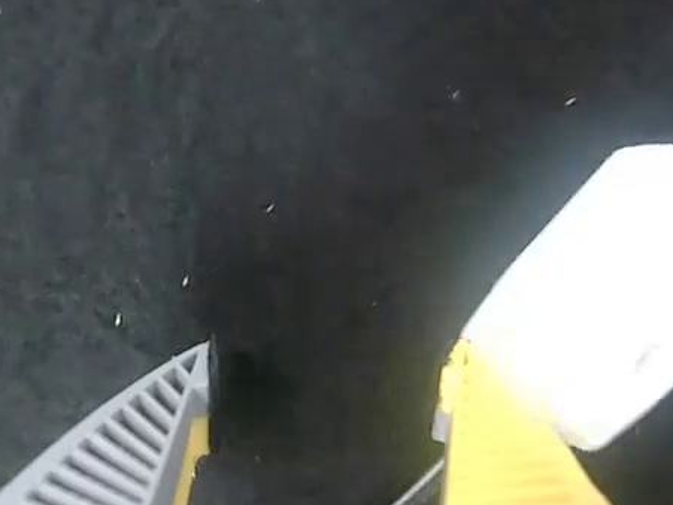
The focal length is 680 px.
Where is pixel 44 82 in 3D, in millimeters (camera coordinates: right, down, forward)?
(-53, -31, 121)

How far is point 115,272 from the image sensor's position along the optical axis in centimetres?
12.6

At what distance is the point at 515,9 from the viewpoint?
141mm

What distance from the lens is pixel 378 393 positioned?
139 millimetres

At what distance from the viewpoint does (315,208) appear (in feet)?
0.447

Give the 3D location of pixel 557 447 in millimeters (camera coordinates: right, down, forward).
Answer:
(31, 27, 98)

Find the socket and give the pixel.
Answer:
(614, 289)

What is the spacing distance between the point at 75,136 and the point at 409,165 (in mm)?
65

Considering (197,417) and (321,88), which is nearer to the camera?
(197,417)

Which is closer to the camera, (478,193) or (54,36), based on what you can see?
(54,36)

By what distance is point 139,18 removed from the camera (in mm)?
123

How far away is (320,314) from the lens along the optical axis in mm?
137

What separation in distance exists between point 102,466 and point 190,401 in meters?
0.020

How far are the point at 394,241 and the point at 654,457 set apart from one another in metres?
0.072

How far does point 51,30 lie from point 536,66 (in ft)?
0.308

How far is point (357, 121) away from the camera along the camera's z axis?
13.7cm

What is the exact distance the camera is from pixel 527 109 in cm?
14.2
